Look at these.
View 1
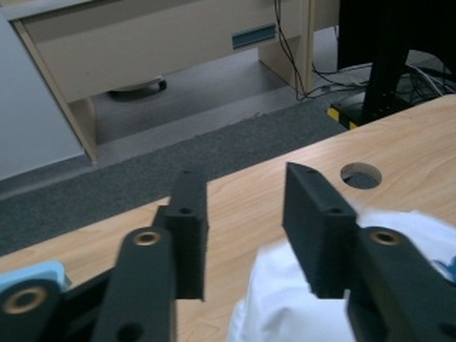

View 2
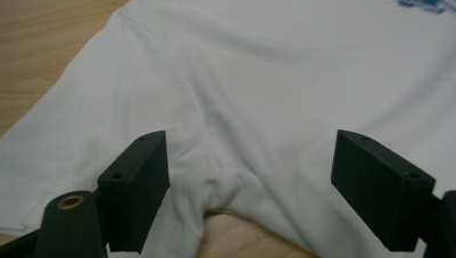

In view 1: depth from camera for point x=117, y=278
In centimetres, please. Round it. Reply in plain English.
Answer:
Depth: 5 centimeters.
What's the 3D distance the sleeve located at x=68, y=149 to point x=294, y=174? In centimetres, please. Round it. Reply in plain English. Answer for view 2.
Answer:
I get 11 centimeters.
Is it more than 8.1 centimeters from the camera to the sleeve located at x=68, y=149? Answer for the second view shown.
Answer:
Yes
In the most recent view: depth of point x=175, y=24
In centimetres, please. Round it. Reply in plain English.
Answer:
The depth is 17 centimeters.
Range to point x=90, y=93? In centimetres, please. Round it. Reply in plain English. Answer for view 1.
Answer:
121 centimeters from the camera.
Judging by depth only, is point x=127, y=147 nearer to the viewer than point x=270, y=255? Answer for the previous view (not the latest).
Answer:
No
